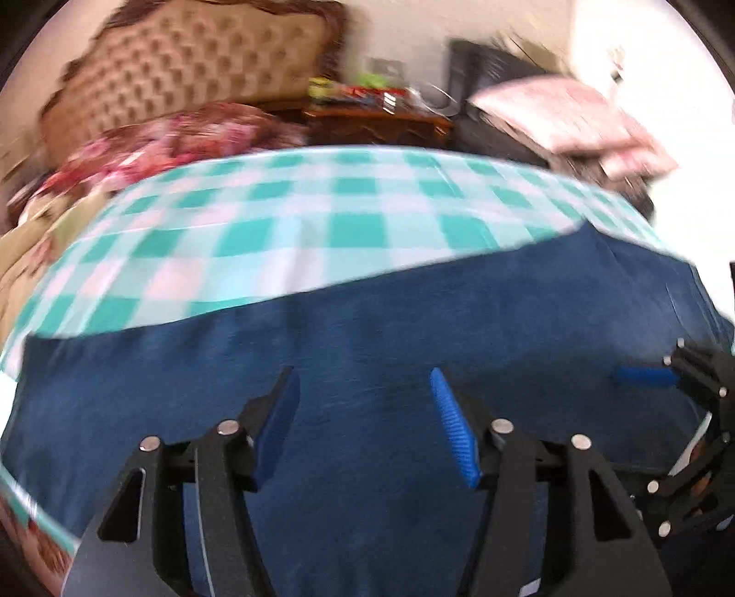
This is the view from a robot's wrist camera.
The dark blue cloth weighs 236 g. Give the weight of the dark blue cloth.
236 g
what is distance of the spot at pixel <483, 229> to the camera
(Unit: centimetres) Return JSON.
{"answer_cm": 28.5}
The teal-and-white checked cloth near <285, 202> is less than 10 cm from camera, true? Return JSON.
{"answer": false}
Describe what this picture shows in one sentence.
Black gripper fingers with blue pads face a dark blue cloth laid over a teal-and-white checked surface, with a tufted headboard, a wooden table and pink cushions in the blurry background.
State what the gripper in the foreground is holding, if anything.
Nothing visible between its fingers
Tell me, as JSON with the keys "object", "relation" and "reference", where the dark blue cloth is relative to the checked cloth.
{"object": "dark blue cloth", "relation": "on", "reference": "checked cloth"}
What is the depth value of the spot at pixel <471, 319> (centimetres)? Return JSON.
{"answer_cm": 18.6}
